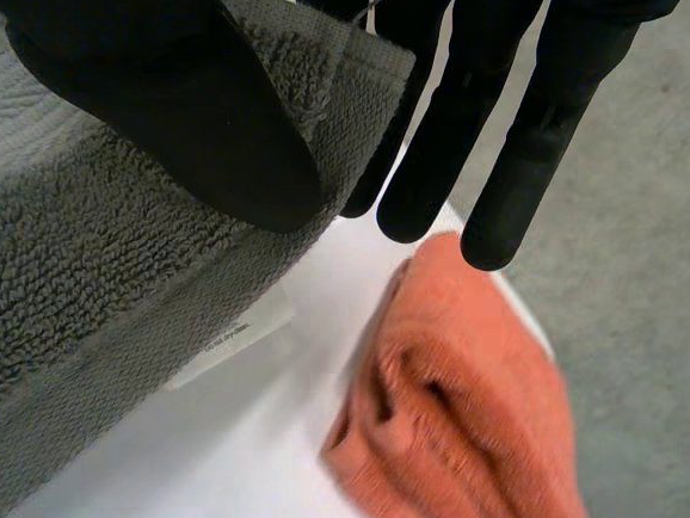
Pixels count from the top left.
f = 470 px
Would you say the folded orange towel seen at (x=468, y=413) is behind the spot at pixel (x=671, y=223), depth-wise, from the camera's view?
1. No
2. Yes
1.
